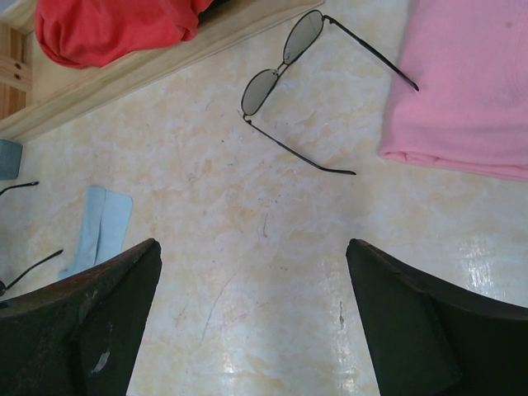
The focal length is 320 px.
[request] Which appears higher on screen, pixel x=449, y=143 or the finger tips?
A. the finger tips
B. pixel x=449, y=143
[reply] B
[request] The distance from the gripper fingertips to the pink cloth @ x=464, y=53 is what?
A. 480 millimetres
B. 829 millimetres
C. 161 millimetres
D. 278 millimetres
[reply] D
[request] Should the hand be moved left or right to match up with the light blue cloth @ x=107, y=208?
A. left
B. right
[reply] A
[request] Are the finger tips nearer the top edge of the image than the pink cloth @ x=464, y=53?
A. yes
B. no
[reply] B
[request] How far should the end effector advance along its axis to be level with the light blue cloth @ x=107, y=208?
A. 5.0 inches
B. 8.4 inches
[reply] B
